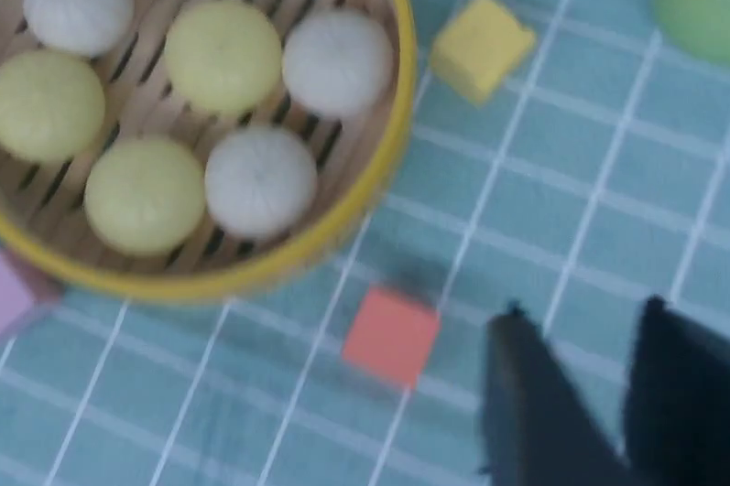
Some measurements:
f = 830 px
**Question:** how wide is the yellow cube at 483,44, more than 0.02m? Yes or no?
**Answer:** yes

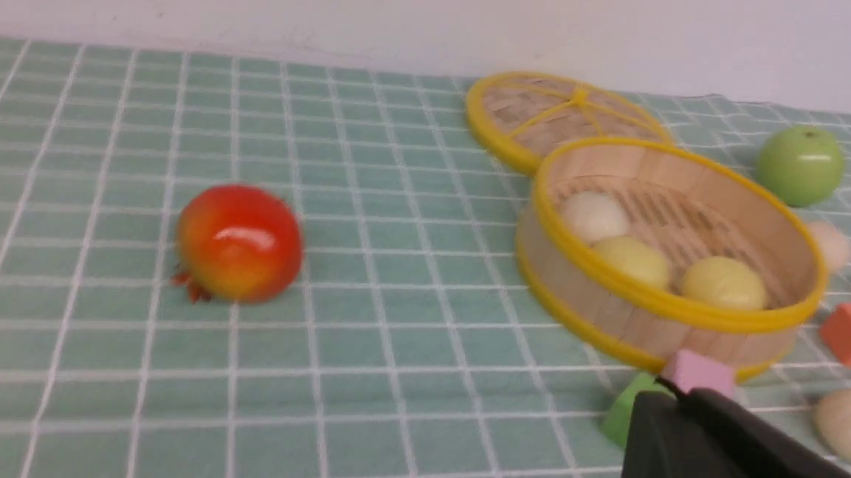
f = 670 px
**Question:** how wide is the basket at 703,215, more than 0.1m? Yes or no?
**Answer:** yes

